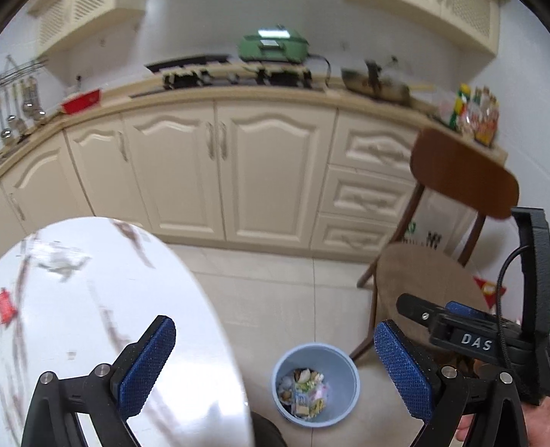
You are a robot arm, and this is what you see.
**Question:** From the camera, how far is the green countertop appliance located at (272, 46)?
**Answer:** 720 millimeters

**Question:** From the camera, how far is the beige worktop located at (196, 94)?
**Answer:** 755 millimeters

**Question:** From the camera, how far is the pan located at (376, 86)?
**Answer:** 835 millimeters

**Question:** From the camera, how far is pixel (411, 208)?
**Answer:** 758 millimeters

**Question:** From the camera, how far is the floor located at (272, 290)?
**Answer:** 1087 millimeters

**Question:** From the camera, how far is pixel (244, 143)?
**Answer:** 881 millimeters

